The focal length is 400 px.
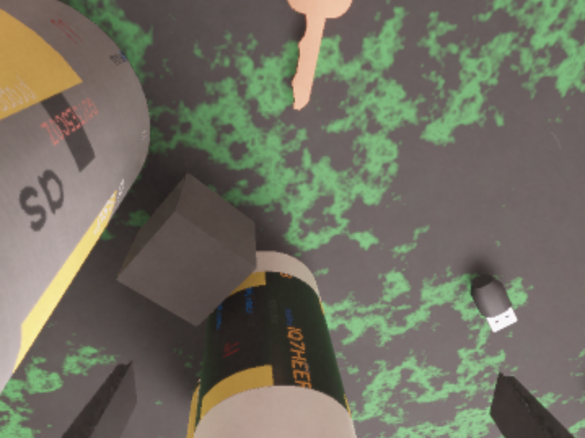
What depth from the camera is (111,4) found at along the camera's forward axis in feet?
0.41

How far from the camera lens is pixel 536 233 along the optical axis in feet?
0.60

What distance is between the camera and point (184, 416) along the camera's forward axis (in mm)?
214

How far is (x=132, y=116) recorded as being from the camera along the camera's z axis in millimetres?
117

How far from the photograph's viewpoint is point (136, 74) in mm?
130

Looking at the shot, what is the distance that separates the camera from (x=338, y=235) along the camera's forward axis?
0.17 m

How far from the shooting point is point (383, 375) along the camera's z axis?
21.5 cm

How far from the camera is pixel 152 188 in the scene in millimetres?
153

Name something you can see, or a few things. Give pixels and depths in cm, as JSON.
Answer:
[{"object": "plug", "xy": [492, 302], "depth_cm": 18.5}, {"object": "cube", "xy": [191, 251], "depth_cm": 13.0}]
